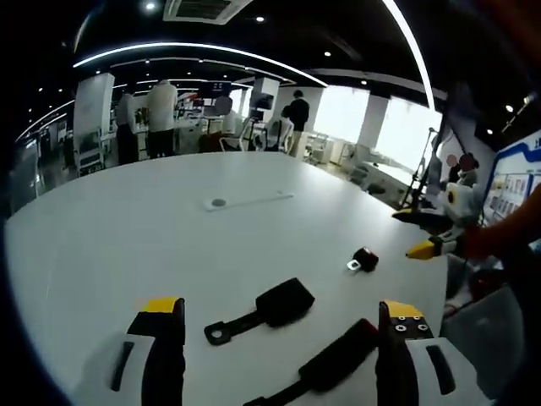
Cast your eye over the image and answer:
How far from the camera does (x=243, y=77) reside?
15.452 ft

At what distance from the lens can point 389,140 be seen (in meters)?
3.603

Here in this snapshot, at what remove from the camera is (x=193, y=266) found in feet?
0.888

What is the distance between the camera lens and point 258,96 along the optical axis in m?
3.182

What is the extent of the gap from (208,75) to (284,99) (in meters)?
2.800

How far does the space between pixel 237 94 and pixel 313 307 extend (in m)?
6.251

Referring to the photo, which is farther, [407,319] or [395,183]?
[395,183]

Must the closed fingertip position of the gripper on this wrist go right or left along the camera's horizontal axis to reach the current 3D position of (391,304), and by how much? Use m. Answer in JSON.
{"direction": "right", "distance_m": 0.066}

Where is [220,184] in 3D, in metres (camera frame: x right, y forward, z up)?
(-0.188, 0.554, 0.100)

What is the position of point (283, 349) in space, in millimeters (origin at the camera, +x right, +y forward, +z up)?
(7, 185, -174)

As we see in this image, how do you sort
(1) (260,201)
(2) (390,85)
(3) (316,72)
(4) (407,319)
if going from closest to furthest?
(4) (407,319)
(1) (260,201)
(2) (390,85)
(3) (316,72)

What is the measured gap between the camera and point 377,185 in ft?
7.220

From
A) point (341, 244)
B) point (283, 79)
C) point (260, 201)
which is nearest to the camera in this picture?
point (341, 244)

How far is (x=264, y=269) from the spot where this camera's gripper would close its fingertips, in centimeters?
19.0

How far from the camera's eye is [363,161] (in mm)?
2200

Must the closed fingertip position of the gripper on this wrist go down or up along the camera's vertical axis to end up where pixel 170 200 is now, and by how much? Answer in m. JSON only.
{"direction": "up", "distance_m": 0.101}

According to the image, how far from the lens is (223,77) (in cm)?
455.1

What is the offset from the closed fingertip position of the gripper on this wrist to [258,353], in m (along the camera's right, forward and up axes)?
(-0.029, 0.059, -0.115)

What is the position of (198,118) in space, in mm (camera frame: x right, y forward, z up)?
(-1308, 2409, 1580)

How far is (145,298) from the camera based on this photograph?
0.192 meters

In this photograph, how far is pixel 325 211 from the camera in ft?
1.762

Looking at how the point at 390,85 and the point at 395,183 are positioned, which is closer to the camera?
the point at 395,183

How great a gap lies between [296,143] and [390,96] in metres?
2.995

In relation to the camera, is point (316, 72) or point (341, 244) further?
point (316, 72)

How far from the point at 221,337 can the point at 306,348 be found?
4.40 inches

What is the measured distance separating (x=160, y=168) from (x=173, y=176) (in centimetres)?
12.8

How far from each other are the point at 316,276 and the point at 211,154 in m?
0.810
